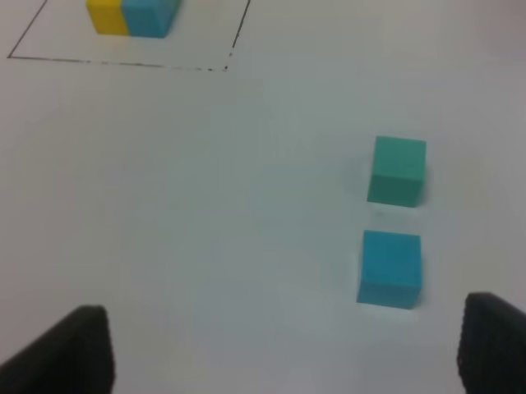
> For a two-finger grasp, how wide is the teal-green cube seen at <397, 171>?
It measures about 39 mm.
> How far is the teal-green cube seen at <397, 171> from the blue cube seen at <390, 268>?
About 84 mm, straight-line.
